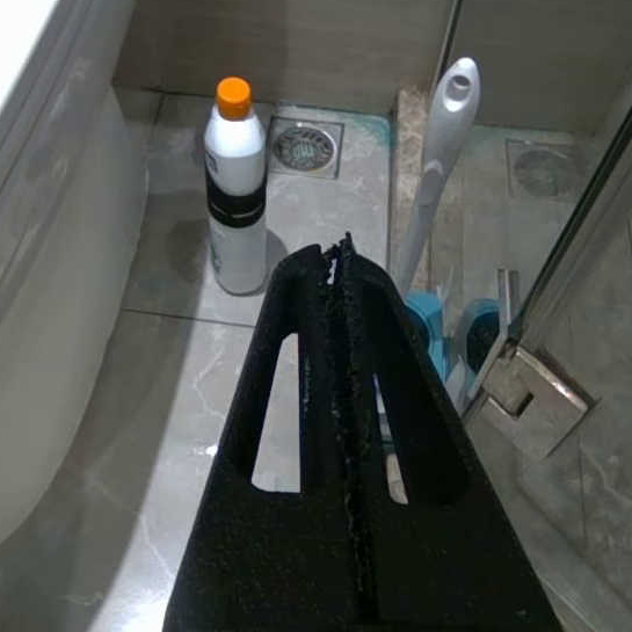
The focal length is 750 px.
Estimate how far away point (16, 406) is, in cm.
70.3
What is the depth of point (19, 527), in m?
0.752
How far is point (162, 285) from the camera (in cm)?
89.7
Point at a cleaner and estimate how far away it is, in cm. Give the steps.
Location: (234, 190)
Edges: (206, 187), (265, 186)
Size in the image = sqrt((265 - 206)^2 + (187 - 186)^2) = 59 px
Real size: about 5.9 cm
Depth = focal length * real size / size in the image = 750 * 5.9 / 59 = 75.0 cm
